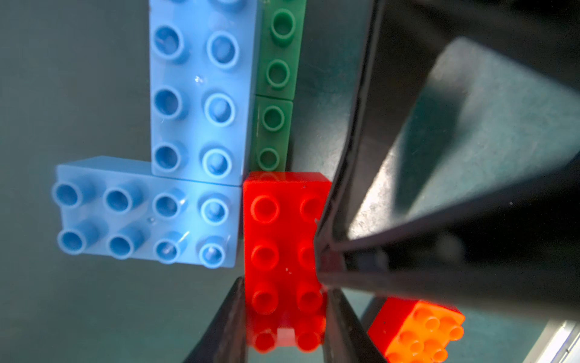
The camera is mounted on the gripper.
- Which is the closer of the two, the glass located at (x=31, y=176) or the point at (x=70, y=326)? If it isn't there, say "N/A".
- N/A
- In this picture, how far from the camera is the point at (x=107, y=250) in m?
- 0.079 metres
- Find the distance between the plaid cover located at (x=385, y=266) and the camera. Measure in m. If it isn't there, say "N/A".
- N/A
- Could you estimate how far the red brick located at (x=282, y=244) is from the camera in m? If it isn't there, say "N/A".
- 0.075 metres
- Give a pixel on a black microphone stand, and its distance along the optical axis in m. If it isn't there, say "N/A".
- N/A
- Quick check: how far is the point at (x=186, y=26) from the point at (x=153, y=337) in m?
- 0.166 metres
